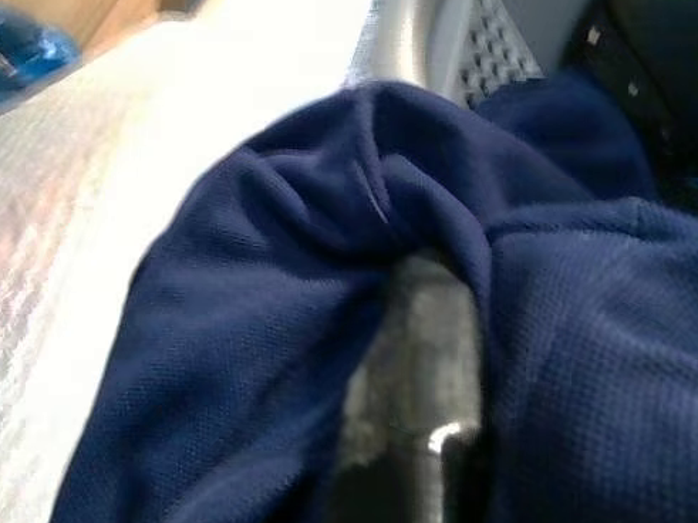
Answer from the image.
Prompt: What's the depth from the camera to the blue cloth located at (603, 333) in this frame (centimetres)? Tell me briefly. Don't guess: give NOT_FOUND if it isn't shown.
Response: The depth is 5.8cm.

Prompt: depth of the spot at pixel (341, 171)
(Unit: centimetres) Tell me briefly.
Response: Approximately 9.7cm.

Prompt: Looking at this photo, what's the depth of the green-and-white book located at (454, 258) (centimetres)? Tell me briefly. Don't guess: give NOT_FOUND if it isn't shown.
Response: NOT_FOUND

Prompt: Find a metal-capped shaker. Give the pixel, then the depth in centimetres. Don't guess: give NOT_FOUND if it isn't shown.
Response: NOT_FOUND

